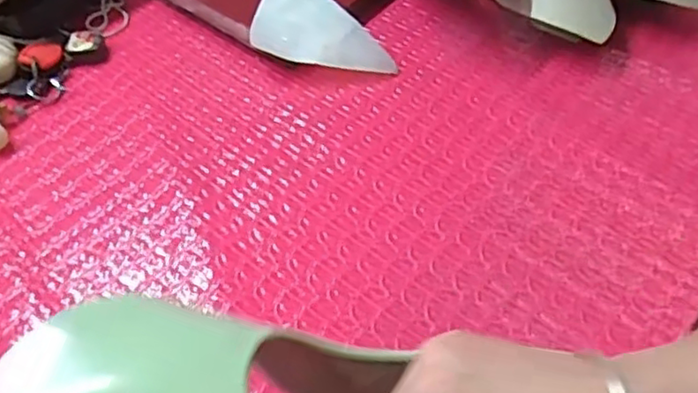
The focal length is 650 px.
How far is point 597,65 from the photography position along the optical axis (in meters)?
0.499

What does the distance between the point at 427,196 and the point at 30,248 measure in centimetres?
25.0

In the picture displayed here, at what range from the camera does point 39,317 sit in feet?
1.202

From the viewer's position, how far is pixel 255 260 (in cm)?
39.3

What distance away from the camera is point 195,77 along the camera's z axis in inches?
19.80

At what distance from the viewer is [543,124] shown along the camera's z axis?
463 millimetres

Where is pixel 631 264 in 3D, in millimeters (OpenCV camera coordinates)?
(165, 40, 387)

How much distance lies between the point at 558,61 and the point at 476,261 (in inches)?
7.76

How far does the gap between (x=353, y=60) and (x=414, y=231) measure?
154 mm

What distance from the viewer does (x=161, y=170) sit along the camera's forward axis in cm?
43.8

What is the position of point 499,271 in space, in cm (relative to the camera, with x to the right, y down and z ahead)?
(8.8, 4.4, 38.7)

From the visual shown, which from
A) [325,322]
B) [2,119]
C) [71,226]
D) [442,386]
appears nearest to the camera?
[442,386]

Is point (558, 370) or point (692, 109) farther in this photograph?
point (692, 109)

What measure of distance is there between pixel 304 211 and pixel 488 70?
187 mm

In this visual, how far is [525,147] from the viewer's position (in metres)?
0.450

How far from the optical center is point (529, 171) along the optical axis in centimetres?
43.5

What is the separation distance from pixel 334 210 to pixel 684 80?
10.99 inches

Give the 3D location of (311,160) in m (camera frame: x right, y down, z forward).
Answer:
(-0.026, -0.025, 0.446)

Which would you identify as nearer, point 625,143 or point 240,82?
point 625,143

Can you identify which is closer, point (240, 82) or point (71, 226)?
point (71, 226)

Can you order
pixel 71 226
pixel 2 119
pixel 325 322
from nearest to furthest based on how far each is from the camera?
pixel 325 322 → pixel 71 226 → pixel 2 119

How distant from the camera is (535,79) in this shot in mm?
491

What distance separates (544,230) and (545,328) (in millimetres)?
67
